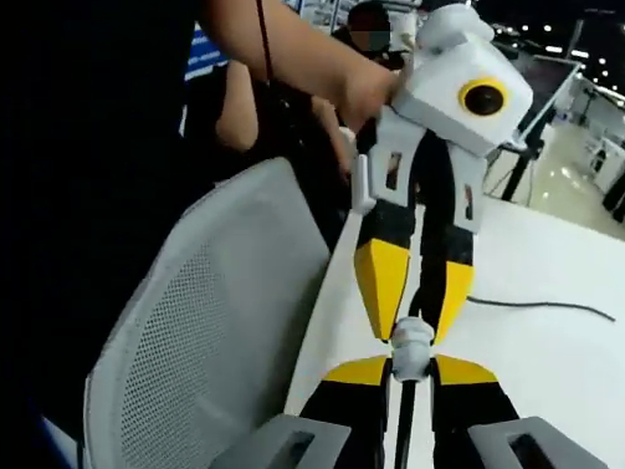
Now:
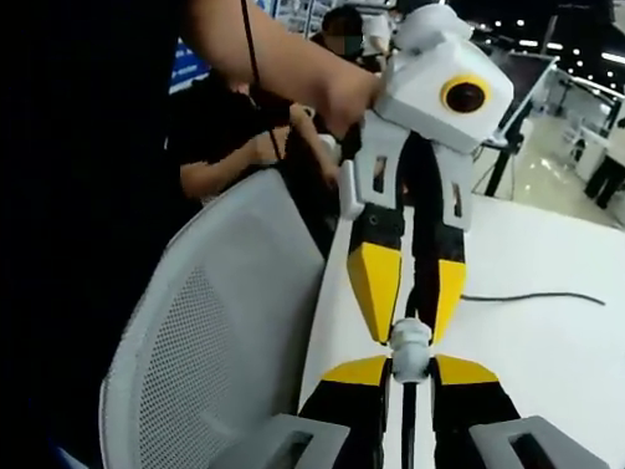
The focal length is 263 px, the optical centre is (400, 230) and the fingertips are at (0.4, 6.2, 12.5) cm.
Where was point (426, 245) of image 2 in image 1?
[434, 246]
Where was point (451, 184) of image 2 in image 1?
[464, 186]
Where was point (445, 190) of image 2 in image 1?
[457, 192]
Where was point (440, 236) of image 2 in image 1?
[449, 238]
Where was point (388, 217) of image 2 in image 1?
[399, 214]
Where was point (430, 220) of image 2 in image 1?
[440, 221]
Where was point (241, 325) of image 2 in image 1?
[240, 310]
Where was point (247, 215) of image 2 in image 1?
[255, 201]
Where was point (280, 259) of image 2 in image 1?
[285, 247]
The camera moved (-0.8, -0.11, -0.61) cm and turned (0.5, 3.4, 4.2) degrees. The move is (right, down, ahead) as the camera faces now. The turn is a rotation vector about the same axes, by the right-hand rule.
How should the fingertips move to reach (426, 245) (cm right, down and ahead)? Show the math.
In image 1: (434, 246)
Lens distortion: small
With the camera's turn undone = (434, 246) rotated by (-0.5, -3.4, -4.2) degrees = (419, 246)
Disparity in x = 419 − 426 = -7 px, too small to triangulate
Depth by eye ≈ 15.8 cm
Right of the camera = (x − centre x) × depth ÷ focal length = (426 − 400) × 15.8 ÷ 263 = 1.6 cm
Down from the camera = (y − centre y) × depth ÷ focal length = (245 − 230) × 15.8 ÷ 263 = 0.9 cm
Offset = (right, down, depth) − fingertips = (1.6, 0.9, 15.8) − (0.4, 6.2, 12.5) = (1.2, -5.3, 3.3) cm
Between the fingers? no
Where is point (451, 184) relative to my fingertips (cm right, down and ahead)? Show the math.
In image 1: (464, 186)
Lens distortion: small
With the camera's turn undone = (464, 186) rotated by (-0.5, -3.4, -4.2) degrees = (444, 185)
Disparity in x = 444 − 451 = -7 px, too small to triangulate
Depth by eye ≈ 16.5 cm
Right of the camera = (x − centre x) × depth ÷ focal length = (451 − 400) × 16.5 ÷ 263 = 3.2 cm
Down from the camera = (y − centre y) × depth ÷ focal length = (184 − 230) × 16.5 ÷ 263 = -2.9 cm
Offset = (right, down, depth) − fingertips = (3.2, -2.9, 16.5) − (0.4, 6.2, 12.5) = (2.8, -9.1, 4.0) cm
Between the fingers? no
